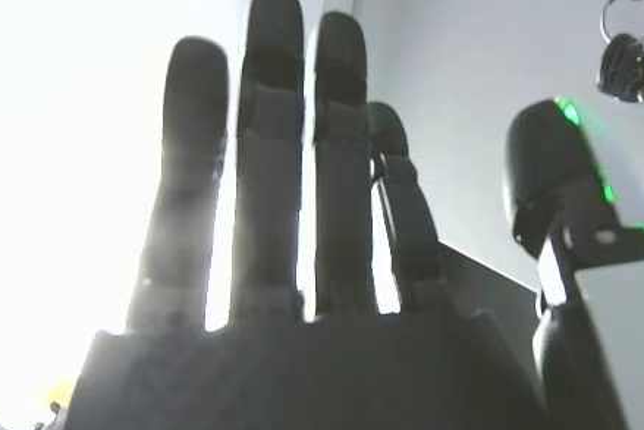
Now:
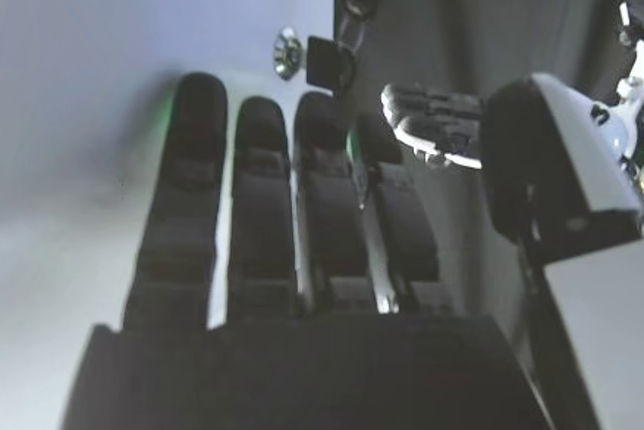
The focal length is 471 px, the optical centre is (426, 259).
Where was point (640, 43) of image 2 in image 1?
out of view
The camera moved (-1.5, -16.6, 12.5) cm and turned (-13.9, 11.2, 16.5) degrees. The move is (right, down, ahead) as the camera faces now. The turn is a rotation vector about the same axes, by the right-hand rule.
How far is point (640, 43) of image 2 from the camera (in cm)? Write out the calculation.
In image 1: out of view, so can't triangulate
Depth: about 35.2 cm
